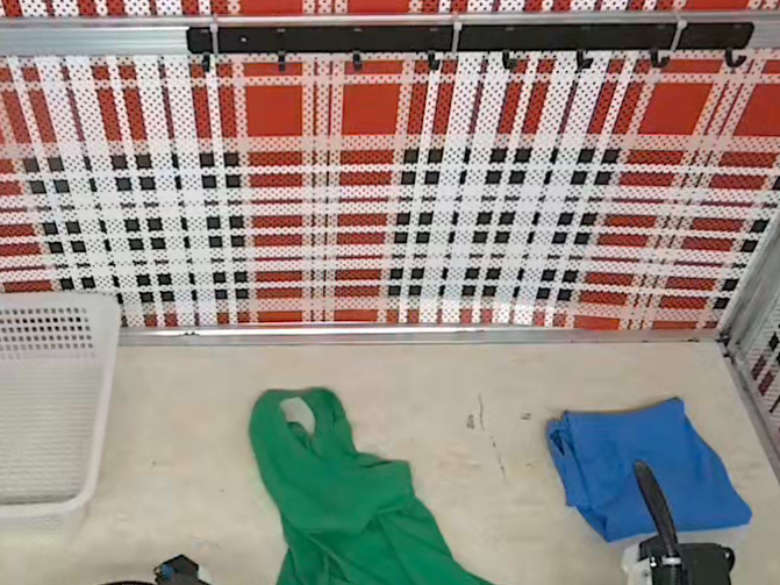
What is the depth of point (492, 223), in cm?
115.5
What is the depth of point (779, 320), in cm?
117.6
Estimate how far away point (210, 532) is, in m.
1.028
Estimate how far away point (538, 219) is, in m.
1.152
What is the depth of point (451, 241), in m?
1.181
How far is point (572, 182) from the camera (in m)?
1.099
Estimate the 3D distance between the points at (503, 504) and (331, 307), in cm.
40.5
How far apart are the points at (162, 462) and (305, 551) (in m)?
0.236
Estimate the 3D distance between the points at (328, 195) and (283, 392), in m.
0.266
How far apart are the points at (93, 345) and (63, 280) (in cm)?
11.9
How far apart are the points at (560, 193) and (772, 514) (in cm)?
47.9
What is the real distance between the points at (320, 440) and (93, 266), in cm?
41.2
